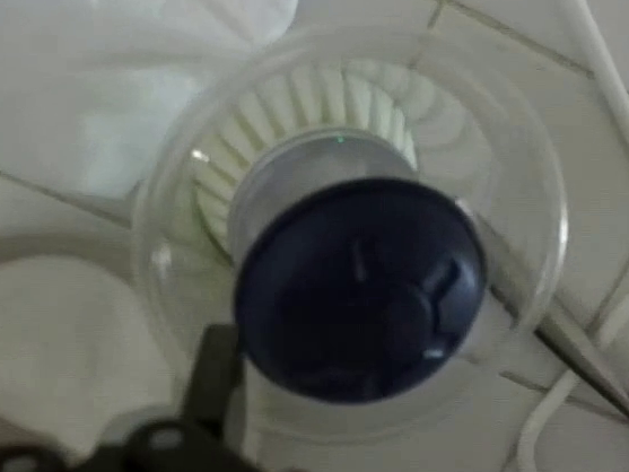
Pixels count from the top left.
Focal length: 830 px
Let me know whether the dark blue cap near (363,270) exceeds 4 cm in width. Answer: yes
